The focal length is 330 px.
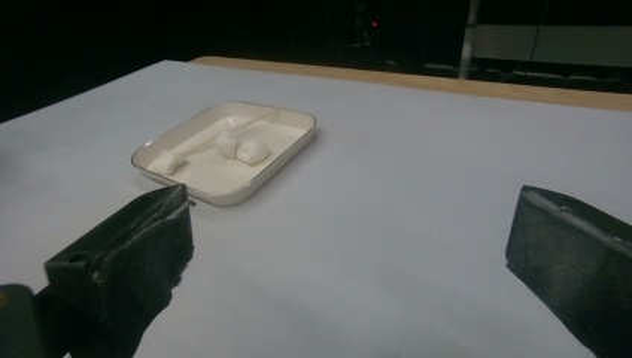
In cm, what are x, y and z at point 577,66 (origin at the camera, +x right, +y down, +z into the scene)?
(112.9, -48.3, 138.5)

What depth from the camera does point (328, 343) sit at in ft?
0.560

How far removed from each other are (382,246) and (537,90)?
1.113 feet

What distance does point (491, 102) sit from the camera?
0.364 m

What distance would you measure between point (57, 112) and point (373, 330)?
57.0 cm

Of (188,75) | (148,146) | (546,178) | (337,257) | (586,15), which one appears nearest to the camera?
(337,257)

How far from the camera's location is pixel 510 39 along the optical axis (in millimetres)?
1447

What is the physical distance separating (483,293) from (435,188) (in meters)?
0.095

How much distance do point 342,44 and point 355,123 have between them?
1.476 metres

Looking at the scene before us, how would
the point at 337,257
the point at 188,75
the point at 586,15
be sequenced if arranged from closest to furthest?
the point at 337,257, the point at 188,75, the point at 586,15

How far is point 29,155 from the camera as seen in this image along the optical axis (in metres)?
0.390

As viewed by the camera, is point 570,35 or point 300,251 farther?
point 570,35

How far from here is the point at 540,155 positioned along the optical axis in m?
0.276

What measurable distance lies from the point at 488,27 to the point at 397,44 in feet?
1.475

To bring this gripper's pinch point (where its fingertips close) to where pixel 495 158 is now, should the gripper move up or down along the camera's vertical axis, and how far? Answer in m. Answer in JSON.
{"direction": "up", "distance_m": 0.024}

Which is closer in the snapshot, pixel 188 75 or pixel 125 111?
pixel 125 111

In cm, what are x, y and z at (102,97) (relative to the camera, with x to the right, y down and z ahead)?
(-35.1, -13.3, 52.9)

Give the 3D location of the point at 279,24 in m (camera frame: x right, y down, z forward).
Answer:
(-0.171, -0.735, 1.541)

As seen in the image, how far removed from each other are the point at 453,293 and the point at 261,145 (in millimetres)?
208

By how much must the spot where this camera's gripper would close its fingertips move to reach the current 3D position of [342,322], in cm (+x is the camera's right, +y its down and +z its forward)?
(0.6, 7.3, 6.7)

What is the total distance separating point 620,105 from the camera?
35.2 cm

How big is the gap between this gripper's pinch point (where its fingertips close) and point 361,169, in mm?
182

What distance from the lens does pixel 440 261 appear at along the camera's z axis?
203mm

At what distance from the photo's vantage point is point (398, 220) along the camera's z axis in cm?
23.6

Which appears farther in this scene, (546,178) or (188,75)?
(188,75)

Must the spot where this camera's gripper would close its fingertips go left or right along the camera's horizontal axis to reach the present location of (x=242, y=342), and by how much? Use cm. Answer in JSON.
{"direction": "left", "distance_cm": 4.9}

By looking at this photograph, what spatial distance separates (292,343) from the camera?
17.3 cm
